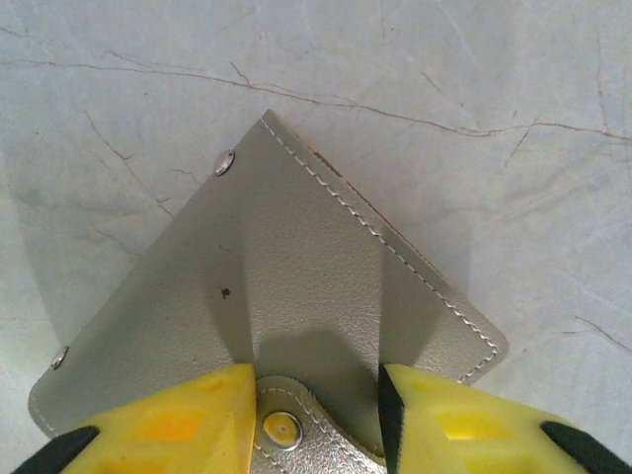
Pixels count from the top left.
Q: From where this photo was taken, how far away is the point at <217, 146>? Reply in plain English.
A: From where the picture was taken, the point at <217, 146> is about 4.0in away.
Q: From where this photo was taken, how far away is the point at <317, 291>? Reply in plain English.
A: From where the picture was taken, the point at <317, 291> is about 3.5in away.
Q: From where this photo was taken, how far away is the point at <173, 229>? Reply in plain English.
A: From where the picture was taken, the point at <173, 229> is about 3.6in away.
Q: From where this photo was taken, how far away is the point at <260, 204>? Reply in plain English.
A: From where the picture was taken, the point at <260, 204> is about 3.4in away.
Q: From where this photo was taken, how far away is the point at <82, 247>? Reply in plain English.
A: From where the picture was taken, the point at <82, 247> is about 4.4in away.
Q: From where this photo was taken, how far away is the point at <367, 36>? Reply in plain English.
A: From where the picture was taken, the point at <367, 36> is about 3.6in away.
